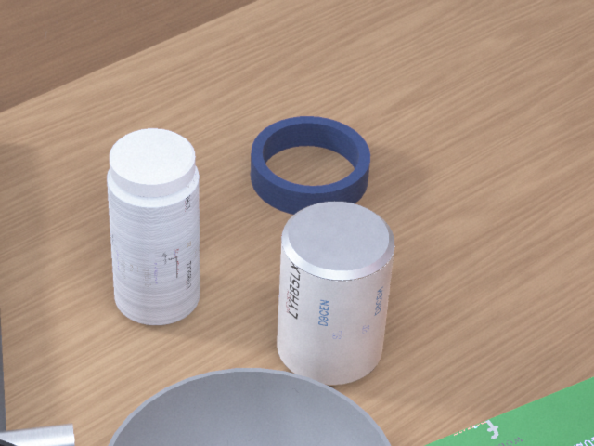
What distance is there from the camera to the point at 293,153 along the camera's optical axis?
3.867 feet

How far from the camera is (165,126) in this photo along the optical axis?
1197 millimetres

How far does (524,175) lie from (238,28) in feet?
0.992

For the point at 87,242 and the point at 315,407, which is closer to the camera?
the point at 315,407

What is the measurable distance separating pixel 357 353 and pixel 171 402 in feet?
0.434

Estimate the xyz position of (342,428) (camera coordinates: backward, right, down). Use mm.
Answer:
(-934, 29, 132)

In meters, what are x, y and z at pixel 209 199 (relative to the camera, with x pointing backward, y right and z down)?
(-1.134, -0.068, -0.018)

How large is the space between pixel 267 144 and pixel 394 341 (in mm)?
214

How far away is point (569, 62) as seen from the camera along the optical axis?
4.216 ft

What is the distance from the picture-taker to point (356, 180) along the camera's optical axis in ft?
3.678

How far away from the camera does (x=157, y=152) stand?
0.960 metres

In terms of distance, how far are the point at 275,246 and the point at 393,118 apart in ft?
0.611

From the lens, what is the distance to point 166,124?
3.934 feet

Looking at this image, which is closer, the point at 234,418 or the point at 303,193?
the point at 234,418

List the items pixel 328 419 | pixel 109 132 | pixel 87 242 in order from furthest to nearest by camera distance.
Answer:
1. pixel 109 132
2. pixel 87 242
3. pixel 328 419

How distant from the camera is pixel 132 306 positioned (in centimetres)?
101.9

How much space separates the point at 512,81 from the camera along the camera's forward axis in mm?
1262
